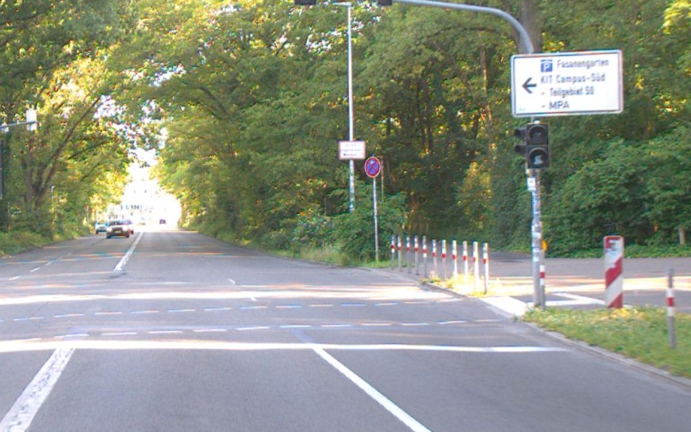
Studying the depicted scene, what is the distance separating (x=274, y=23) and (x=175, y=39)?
604 cm

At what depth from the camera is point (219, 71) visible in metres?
70.9

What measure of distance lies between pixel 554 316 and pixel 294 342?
4.57 meters

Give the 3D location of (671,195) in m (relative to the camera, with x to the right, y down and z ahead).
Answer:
(9.56, -0.60, 40.13)

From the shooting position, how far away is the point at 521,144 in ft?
155

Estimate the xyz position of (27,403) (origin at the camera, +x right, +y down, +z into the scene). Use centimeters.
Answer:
(-265, 150, 1070)

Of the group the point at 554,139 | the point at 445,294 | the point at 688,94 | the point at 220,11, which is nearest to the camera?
the point at 445,294

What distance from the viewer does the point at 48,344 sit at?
16.2 meters

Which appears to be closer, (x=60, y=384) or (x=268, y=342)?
(x=60, y=384)

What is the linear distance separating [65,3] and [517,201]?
2419 centimetres

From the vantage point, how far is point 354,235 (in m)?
41.9

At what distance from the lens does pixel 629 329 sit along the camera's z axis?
1690 centimetres

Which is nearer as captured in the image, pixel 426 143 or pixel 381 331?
pixel 381 331

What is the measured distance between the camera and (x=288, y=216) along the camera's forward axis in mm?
62473

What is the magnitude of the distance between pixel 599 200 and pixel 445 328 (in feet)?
75.1

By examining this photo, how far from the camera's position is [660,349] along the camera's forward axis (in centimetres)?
1481

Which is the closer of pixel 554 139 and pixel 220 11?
pixel 554 139

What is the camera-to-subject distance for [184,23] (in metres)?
72.7

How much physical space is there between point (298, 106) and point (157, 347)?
42.9 metres

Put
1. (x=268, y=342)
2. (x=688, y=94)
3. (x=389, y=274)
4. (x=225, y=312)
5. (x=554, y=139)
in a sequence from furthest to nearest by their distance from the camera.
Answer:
(x=554, y=139) → (x=688, y=94) → (x=389, y=274) → (x=225, y=312) → (x=268, y=342)

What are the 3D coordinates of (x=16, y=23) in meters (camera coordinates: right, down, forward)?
(-13.78, -7.73, 53.76)

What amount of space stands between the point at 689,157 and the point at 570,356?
25.4 m

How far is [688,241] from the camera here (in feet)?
134
